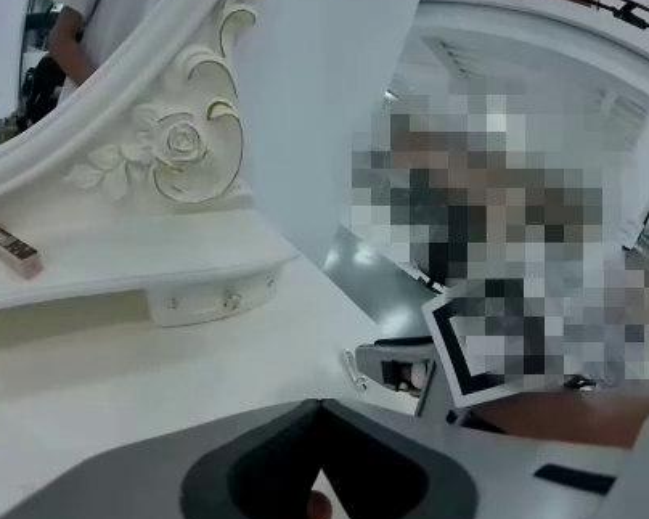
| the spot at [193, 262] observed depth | 23cm. |
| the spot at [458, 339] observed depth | 12cm. |
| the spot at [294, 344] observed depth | 29cm. |
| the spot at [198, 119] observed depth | 25cm. |
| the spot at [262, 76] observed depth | 27cm. |
